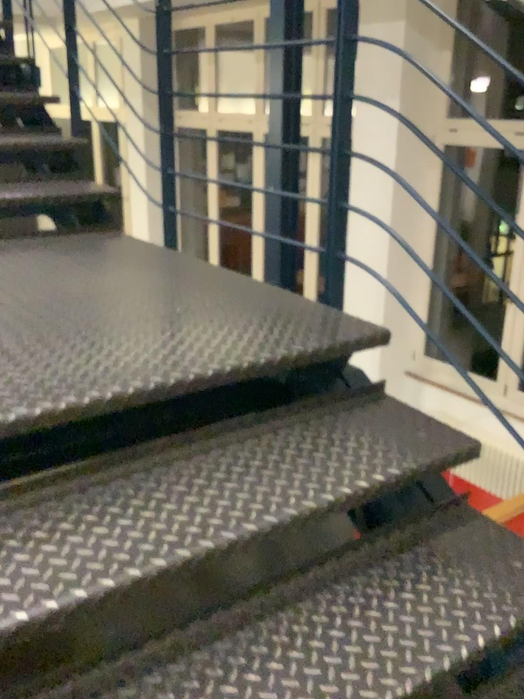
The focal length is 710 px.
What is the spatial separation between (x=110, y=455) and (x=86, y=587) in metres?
0.47

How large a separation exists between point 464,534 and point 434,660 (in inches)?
15.8

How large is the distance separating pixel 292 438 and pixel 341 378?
28 cm

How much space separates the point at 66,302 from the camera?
193cm

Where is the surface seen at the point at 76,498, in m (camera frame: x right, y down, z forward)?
(-0.34, 0.27, 1.32)

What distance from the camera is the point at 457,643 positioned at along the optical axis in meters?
1.22

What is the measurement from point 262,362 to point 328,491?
0.33m

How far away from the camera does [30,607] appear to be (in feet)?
3.42

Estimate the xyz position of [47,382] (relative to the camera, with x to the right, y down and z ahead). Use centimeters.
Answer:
(-42, 6, 139)

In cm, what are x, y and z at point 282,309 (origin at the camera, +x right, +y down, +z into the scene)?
(5, -10, 187)

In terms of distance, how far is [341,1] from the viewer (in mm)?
1792

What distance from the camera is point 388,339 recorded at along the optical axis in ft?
5.98

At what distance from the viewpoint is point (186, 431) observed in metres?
1.64

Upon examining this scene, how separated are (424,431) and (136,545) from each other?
0.73m

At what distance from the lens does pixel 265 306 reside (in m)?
1.90

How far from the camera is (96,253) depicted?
2.54 m

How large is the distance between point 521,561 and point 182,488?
27.6 inches

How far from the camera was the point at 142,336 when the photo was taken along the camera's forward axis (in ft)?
5.44
